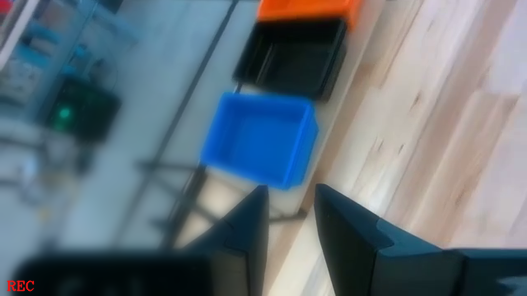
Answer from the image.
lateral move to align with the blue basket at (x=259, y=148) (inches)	0.9 left
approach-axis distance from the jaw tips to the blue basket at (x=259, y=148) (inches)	12.1
